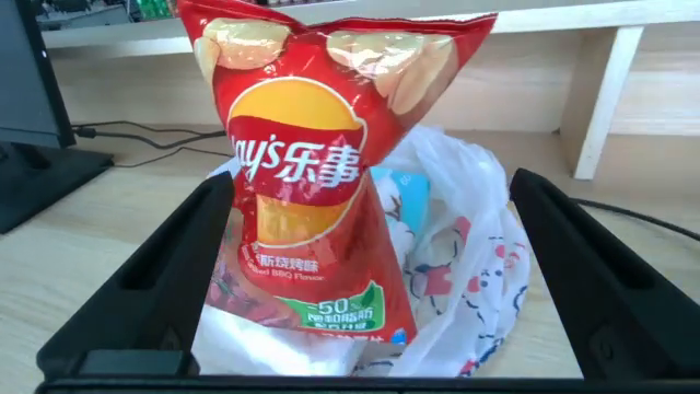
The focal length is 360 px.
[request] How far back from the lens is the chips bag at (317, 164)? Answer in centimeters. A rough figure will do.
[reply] 15 centimeters.
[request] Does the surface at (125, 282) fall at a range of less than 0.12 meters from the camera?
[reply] yes
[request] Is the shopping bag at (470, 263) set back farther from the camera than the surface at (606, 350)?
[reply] yes
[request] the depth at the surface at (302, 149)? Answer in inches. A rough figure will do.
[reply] Roughly 6 inches from the viewpoint.
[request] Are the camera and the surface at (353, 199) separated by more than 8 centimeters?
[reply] yes
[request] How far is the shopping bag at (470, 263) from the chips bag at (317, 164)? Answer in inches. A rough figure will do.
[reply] 6 inches or so.
